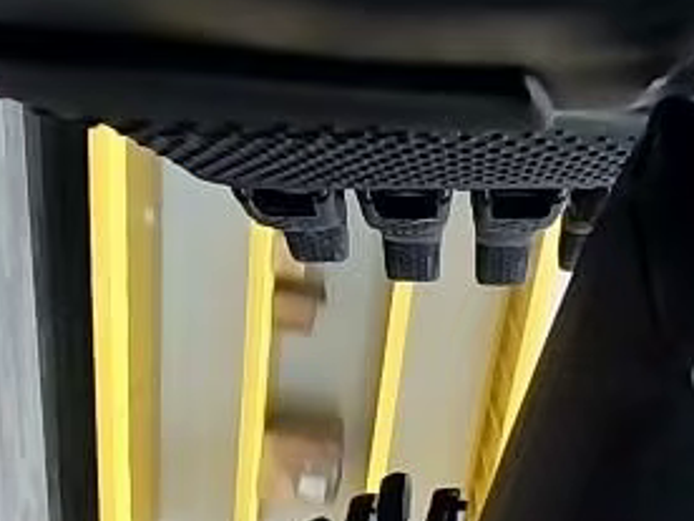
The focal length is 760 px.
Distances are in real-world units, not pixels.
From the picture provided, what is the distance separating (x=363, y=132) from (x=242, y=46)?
0.02 meters

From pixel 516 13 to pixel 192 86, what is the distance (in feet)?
0.09

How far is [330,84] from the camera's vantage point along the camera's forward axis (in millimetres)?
64

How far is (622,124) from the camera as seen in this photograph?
0.07m

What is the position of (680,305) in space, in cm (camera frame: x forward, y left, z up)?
(6.3, -2.9, -0.4)

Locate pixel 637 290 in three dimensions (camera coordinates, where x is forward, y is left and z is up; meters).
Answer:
(0.066, -0.026, -0.003)

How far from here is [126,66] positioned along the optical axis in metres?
0.07

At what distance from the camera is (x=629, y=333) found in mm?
66

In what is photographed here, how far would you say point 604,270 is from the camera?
0.228 feet

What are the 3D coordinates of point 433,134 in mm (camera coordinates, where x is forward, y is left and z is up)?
(74, -8, 12)

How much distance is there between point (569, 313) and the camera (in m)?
0.07

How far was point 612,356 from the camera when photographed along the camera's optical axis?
67mm

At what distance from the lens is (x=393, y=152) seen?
8.1 centimetres

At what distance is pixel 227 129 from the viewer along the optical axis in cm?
7.6
